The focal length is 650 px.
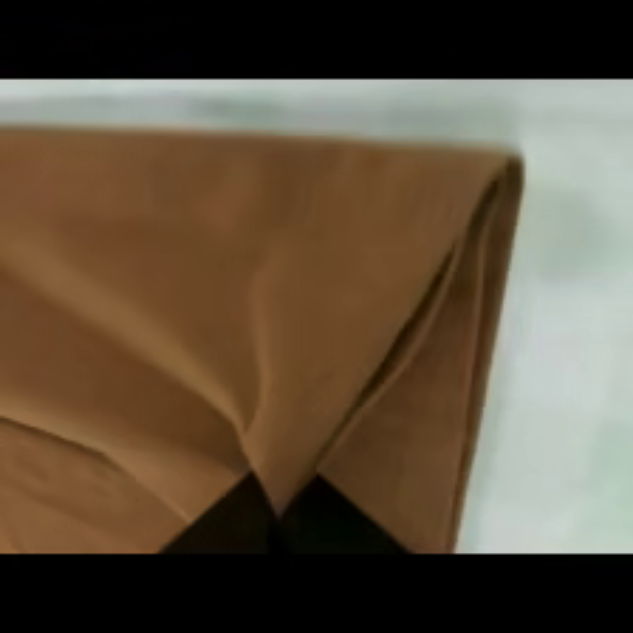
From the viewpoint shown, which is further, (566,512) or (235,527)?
(566,512)

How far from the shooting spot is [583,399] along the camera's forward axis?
0.670 ft

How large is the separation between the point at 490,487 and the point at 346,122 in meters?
0.14

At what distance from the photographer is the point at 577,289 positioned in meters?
0.20

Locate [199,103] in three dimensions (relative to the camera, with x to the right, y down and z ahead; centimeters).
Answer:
(-2.8, -9.1, 23.6)

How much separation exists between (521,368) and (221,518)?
116 millimetres

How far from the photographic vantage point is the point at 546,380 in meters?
0.21

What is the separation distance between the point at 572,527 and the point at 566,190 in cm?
11.2

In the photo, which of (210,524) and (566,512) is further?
(566,512)

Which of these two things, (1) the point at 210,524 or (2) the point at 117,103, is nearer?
(1) the point at 210,524

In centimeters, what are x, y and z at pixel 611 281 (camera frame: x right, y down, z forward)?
(9.8, -2.1, 19.0)

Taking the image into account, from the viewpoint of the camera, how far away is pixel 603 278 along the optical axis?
0.19 metres

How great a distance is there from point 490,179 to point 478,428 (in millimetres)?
84

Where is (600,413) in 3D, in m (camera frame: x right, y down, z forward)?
(0.102, 0.020, 0.204)

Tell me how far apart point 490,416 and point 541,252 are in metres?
0.06

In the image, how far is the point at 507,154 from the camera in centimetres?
19.2

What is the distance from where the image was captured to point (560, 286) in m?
0.20

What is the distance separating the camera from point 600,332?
0.20 m

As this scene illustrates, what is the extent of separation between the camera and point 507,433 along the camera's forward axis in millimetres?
220

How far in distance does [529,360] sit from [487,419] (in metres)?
0.03

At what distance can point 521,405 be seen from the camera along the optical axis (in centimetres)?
21.4
